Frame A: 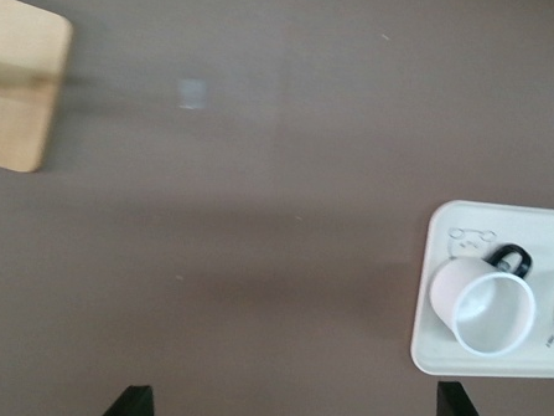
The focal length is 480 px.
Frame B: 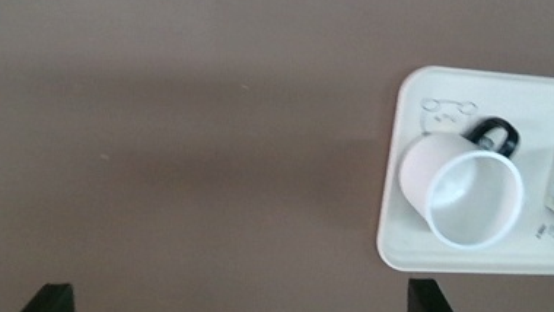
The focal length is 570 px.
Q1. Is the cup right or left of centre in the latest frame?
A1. right

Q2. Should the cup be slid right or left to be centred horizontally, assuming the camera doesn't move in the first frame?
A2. left

